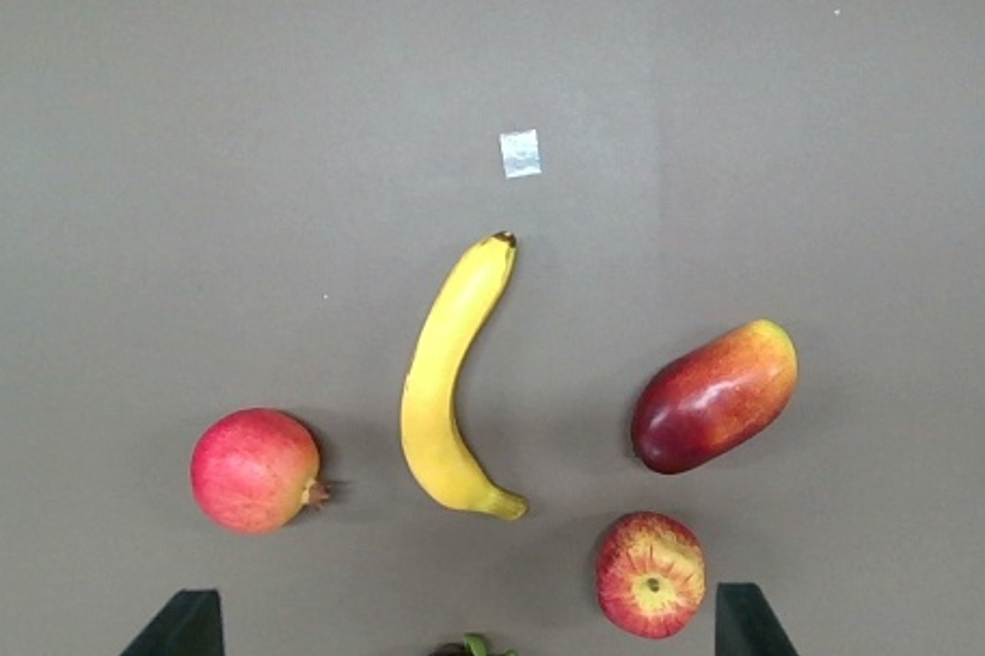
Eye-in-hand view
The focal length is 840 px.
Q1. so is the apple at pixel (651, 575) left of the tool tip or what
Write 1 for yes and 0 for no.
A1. 0

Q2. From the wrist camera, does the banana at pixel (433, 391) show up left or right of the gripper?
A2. left

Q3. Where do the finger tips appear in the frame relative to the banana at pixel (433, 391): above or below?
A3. below

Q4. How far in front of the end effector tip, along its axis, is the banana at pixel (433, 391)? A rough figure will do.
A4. 370 mm

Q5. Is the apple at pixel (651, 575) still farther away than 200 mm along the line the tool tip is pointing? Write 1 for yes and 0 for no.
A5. 1

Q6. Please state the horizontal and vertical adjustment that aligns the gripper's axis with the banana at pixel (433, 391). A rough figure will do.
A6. 51 mm to the left, 35 mm down

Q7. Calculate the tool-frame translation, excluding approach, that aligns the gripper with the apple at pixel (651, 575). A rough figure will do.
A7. 85 mm to the right, 140 mm down

